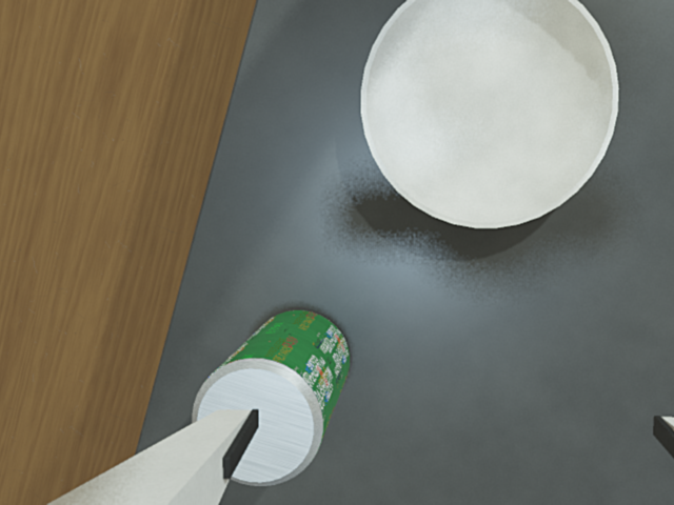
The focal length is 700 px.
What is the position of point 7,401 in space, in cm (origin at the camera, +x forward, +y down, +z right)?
(142.5, 29.5, -65.0)

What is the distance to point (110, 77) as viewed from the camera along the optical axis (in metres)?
1.31

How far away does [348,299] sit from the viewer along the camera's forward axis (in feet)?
1.50

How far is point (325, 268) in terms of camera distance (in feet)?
1.49

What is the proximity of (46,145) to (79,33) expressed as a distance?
21.7 centimetres

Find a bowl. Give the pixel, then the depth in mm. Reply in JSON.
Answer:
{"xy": [489, 106], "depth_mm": 425}

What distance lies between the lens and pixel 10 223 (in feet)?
4.51

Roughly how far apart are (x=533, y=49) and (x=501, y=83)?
27 mm

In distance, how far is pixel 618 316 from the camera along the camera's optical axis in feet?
1.42

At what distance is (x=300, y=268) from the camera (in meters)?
0.46

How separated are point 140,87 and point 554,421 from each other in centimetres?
107.9

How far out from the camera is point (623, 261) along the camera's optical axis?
429 mm

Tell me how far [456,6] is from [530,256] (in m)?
0.16

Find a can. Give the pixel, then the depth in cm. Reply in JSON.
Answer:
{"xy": [283, 390], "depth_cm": 34.1}

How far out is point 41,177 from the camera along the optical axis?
1.36m

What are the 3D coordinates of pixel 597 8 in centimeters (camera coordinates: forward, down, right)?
(41.3, -14.7, 15.7)
